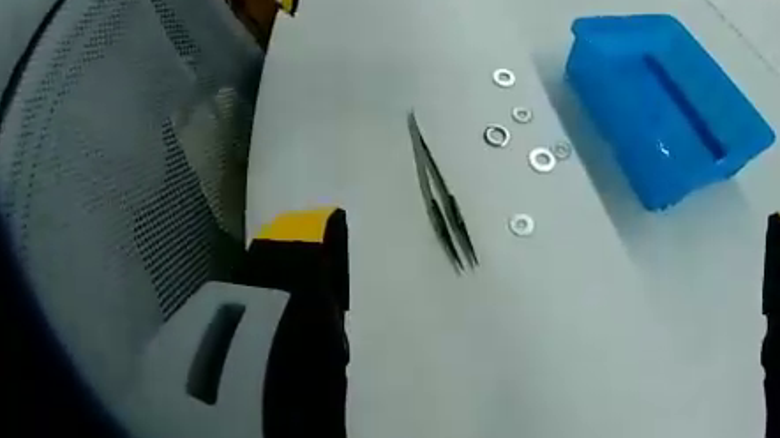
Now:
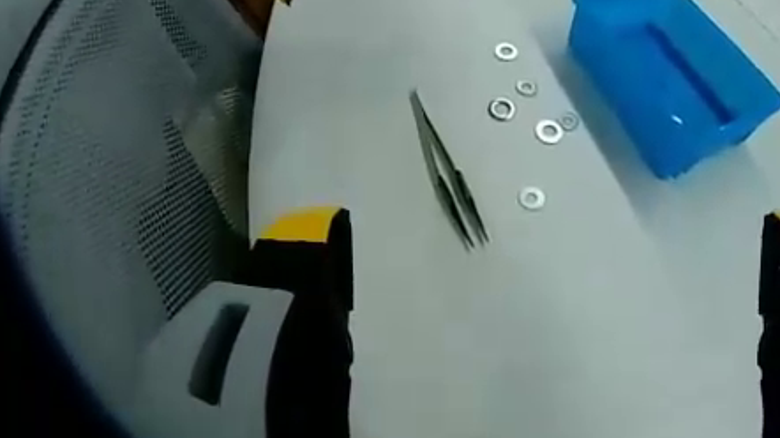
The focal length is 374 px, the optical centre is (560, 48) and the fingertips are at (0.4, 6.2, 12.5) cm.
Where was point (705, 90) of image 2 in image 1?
[699, 125]
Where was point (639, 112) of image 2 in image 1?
[632, 143]
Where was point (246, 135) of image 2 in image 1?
[245, 145]
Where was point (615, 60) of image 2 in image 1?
[611, 92]
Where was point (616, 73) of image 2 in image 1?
[612, 105]
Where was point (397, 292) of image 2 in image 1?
[390, 308]
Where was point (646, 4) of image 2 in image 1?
[645, 36]
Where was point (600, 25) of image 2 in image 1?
[599, 56]
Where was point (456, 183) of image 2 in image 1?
[449, 207]
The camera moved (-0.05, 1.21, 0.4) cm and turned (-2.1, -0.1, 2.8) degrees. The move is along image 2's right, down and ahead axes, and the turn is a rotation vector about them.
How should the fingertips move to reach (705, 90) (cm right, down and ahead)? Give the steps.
Match in image 1: (699, 125)
Lens distortion: too large to triangulate
Estimated depth ≈ 32.5 cm
Right of the camera ≈ 13.3 cm
Down from the camera ≈ 3.9 cm
From the fingertips = (right, down, depth) - fingertips = (13.3, 3.9, 32.5) - (0.4, 6.2, 12.5) = (12.9, -2.3, 20.0) cm
Between the fingers? no
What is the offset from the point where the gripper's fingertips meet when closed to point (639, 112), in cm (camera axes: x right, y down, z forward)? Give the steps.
Match in image 1: (632, 143)
Lens distortion: too large to triangulate
Estimated depth ≈ 25.7 cm
Right of the camera ≈ 5.6 cm
Down from the camera ≈ 4.5 cm
From the fingertips = (right, down, depth) - fingertips = (5.6, 4.5, 25.7) - (0.4, 6.2, 12.5) = (5.2, -1.7, 13.2) cm
Between the fingers? no
